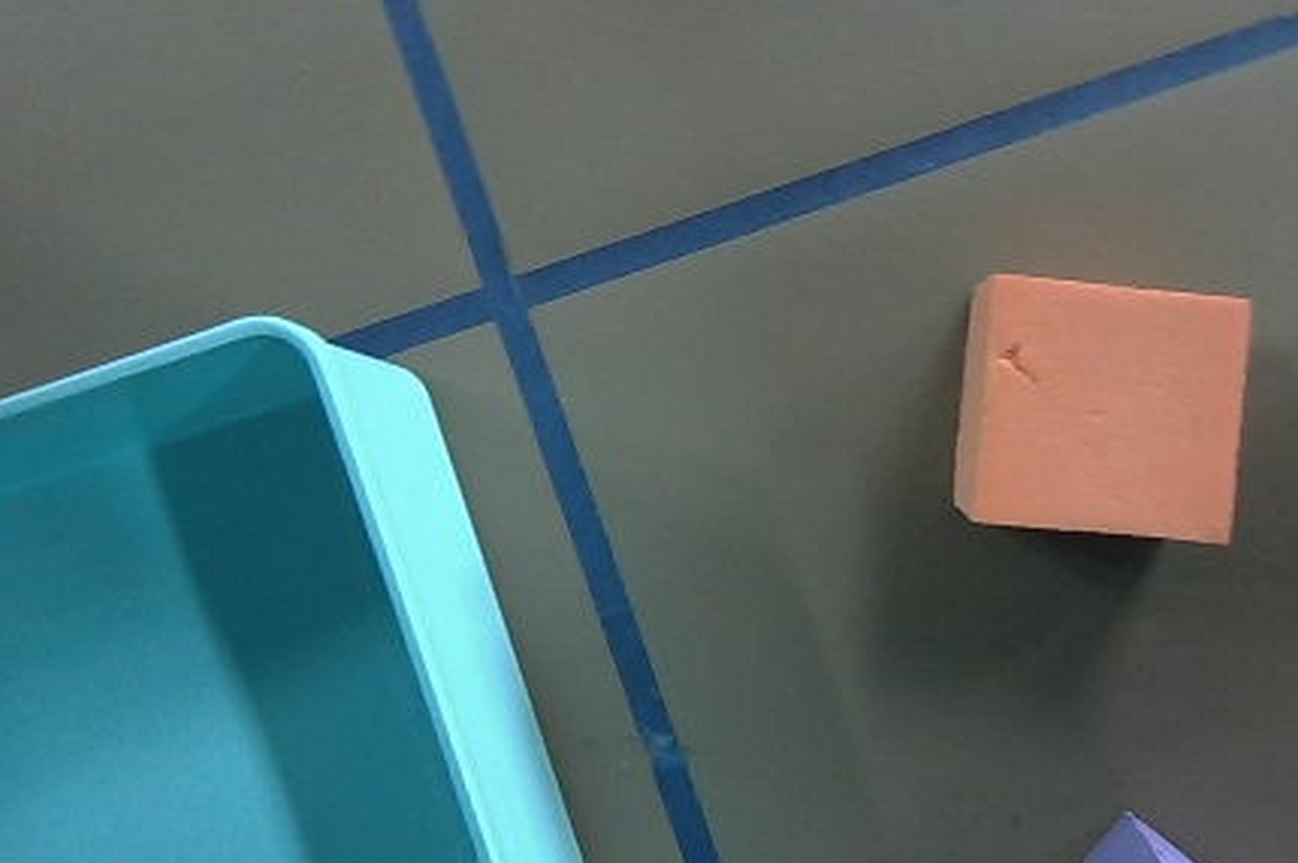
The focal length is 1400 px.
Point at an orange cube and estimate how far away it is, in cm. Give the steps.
Location: (1103, 390)
Edge pixels: (1091, 529), (1112, 289)
Apparent span = √((1112 − 1091)² + (529 − 289)²) = 241 px
Real span ≈ 5.8 cm
Distance from the camera = focal length × real span / apparent span = 1400 × 5.8 / 241 = 33.7 cm
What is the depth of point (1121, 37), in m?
0.389
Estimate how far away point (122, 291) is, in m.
0.388
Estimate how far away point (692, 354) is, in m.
0.391
